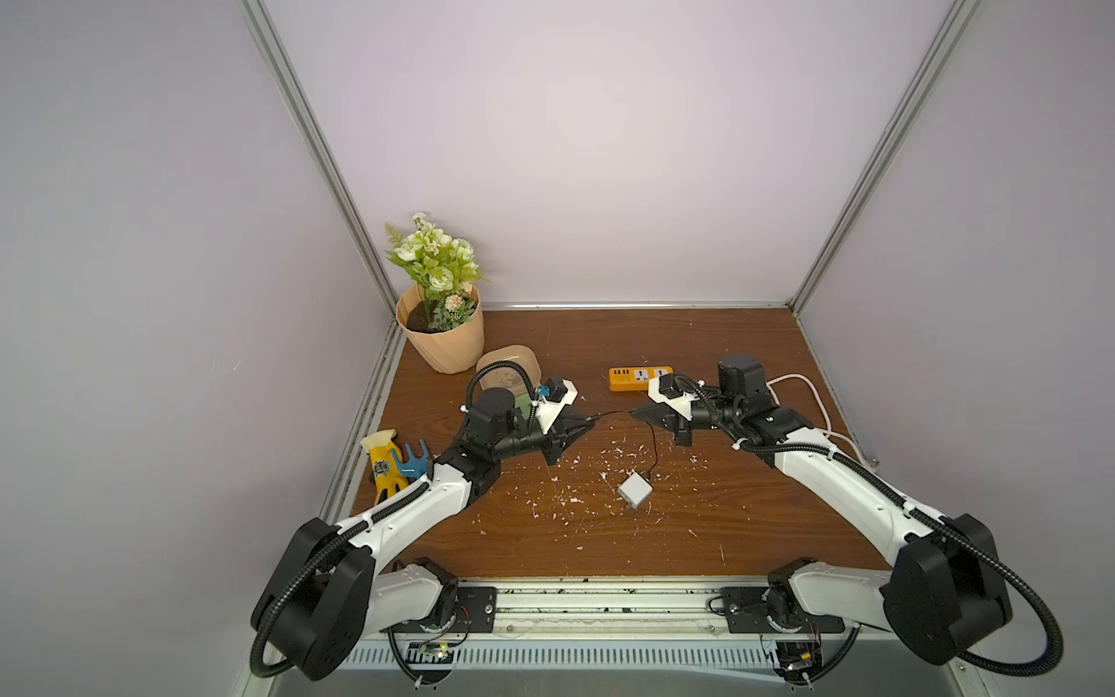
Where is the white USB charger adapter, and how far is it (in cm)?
(635, 490), 86.6 cm
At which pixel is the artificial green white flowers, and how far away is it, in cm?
(445, 270), 92.7 cm
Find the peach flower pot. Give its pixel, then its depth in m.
(459, 350), 0.988 m
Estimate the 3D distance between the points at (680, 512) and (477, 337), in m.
0.589
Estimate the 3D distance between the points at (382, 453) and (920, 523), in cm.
91.5
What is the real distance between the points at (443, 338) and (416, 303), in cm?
17.1
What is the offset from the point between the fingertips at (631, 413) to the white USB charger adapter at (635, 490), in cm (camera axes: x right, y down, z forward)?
2.4, 17.6, 11.3
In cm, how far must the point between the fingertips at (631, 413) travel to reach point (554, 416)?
15.0
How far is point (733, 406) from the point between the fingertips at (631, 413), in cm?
18.4
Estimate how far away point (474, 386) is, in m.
0.607
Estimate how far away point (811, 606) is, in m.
0.613
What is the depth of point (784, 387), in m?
1.052
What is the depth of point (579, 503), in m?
0.876
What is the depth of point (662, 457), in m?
0.939
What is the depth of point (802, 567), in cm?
65.8
